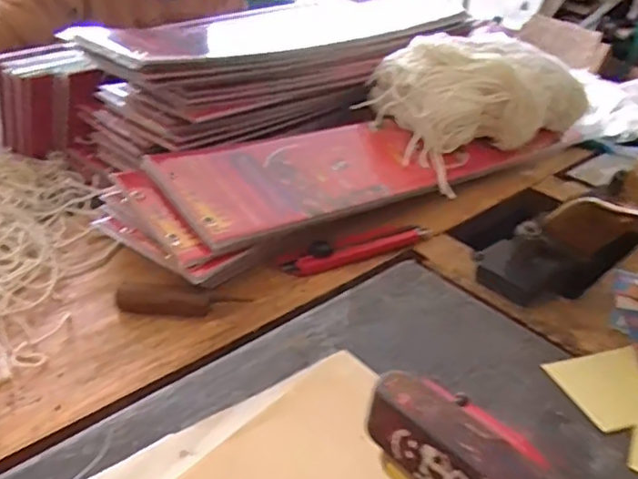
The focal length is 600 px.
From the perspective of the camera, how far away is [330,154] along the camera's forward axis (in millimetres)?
572

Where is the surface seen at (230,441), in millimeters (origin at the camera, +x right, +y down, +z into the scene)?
(-50, 113, 339)

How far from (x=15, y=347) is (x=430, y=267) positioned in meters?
0.320

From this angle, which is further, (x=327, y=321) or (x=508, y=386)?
(x=327, y=321)

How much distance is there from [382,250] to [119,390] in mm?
242

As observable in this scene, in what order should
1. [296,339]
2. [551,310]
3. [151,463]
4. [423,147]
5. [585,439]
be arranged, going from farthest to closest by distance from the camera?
[423,147]
[551,310]
[296,339]
[585,439]
[151,463]

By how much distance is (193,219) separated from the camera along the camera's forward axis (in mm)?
439

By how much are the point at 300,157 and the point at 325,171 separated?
0.026m

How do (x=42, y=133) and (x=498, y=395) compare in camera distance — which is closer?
(x=498, y=395)

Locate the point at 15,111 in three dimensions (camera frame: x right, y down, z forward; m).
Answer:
(-0.297, -0.125, 0.589)

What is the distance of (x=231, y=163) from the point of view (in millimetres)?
511

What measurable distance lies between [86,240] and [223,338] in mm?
157

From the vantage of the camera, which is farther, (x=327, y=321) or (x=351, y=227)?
(x=351, y=227)

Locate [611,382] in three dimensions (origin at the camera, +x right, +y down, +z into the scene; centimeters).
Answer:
(19.9, 9.7, 41.0)

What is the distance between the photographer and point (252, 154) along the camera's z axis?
1.737ft

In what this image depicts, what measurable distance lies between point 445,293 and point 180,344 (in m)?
0.207

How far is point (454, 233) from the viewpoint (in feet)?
1.878

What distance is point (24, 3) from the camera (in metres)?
0.878

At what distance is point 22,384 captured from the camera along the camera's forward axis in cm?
36.4

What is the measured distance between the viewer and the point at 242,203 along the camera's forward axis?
1.531ft

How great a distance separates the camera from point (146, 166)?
1.578 ft

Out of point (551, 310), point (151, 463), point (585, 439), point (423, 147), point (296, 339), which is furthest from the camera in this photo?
point (423, 147)

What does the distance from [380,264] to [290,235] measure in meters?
0.083
